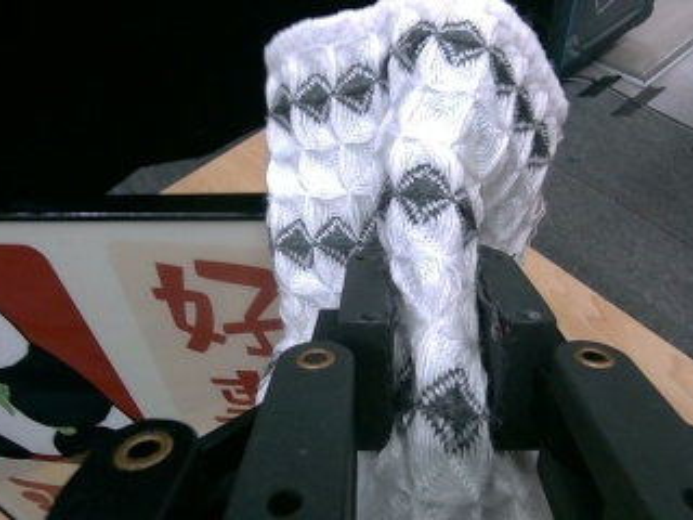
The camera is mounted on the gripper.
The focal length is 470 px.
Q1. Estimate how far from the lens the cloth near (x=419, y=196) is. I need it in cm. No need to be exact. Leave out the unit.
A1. 8

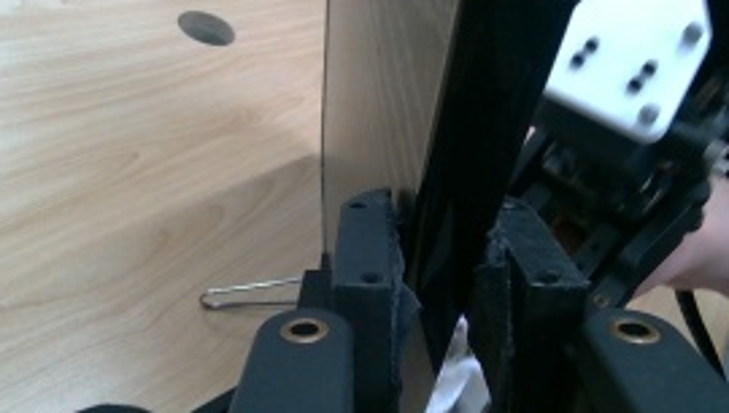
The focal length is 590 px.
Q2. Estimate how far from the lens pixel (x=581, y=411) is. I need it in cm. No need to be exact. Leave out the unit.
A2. 8

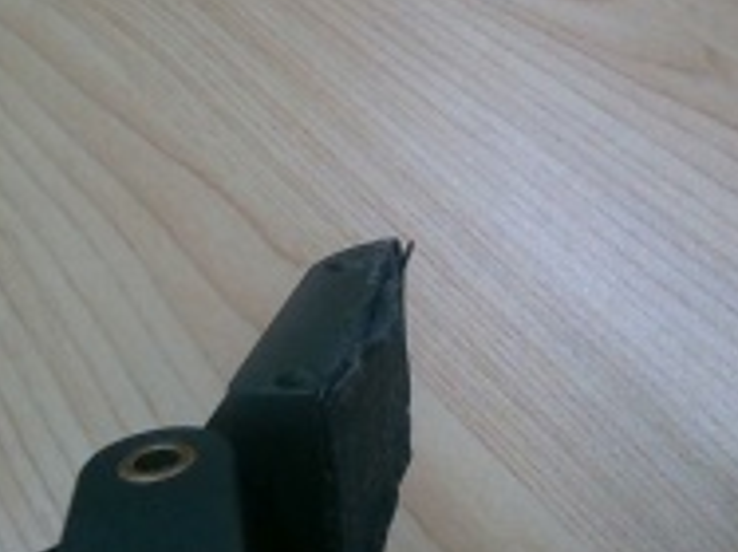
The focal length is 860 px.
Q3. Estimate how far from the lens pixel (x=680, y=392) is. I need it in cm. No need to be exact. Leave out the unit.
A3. 15

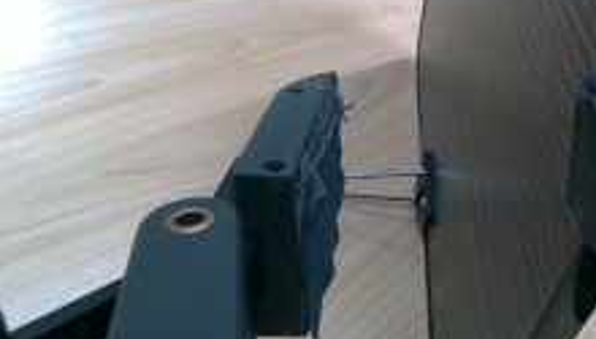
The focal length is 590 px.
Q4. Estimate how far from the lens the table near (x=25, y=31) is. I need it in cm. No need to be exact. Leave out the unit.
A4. 34

